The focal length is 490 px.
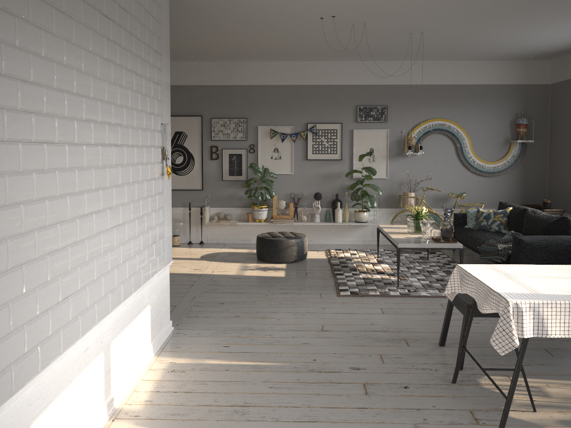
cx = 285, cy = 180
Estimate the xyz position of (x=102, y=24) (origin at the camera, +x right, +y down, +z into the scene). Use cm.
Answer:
(-100, -85, 269)

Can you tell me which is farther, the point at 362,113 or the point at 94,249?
the point at 362,113

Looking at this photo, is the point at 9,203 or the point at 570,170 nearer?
the point at 9,203

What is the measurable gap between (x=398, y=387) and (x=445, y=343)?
917 mm

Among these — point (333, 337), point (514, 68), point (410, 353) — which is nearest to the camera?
point (410, 353)

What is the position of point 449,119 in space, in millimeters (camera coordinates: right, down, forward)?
(2674, -990, 8032)

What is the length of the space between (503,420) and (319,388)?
1117mm

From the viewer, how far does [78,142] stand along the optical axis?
7.95 ft

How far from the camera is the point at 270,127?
8.11 metres

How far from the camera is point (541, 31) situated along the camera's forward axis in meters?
6.03

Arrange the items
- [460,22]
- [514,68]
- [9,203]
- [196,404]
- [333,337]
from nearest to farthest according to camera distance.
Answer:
[9,203]
[196,404]
[333,337]
[460,22]
[514,68]

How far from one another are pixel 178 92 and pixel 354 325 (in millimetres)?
5246

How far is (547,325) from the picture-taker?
96.0 inches

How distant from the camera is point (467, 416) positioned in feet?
9.34

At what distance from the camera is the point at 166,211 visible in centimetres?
401

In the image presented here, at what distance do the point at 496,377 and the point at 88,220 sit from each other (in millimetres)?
2804

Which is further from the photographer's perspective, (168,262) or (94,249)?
(168,262)

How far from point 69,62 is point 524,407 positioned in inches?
124

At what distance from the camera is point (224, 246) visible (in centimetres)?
794

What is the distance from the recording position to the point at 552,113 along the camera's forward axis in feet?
25.9

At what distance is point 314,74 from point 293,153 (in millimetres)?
1335

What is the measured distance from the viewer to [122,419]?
2.80 meters

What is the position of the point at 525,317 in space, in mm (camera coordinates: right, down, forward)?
(1186, 677, 2436)
